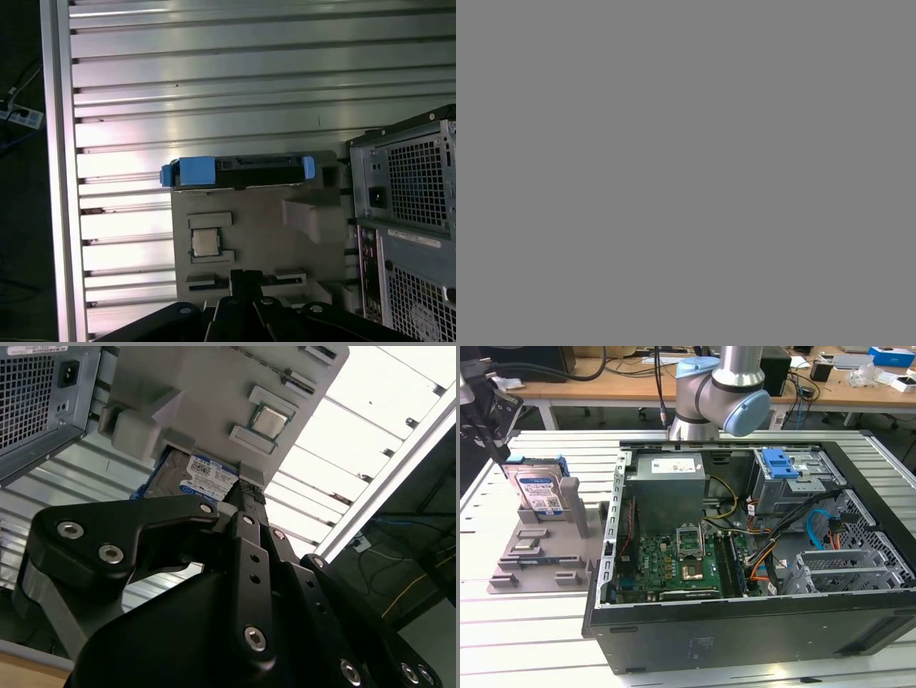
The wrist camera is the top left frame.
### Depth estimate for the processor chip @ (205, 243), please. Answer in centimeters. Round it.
roughly 35 cm

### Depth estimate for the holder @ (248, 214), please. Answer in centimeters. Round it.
roughly 36 cm

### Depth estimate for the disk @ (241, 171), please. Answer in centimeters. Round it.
roughly 22 cm

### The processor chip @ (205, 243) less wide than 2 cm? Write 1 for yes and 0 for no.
0

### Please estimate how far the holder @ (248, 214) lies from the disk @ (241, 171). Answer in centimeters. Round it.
roughly 16 cm

